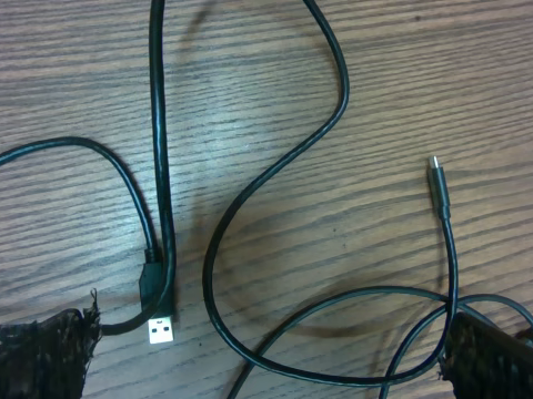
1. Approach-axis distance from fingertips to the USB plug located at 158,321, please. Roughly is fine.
About 67 mm
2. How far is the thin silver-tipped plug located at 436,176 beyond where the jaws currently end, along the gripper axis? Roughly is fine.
About 119 mm
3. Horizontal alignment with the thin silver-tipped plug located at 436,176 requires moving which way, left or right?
Right
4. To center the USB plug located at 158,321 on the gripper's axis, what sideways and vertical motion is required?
59 mm to the left; 62 mm down
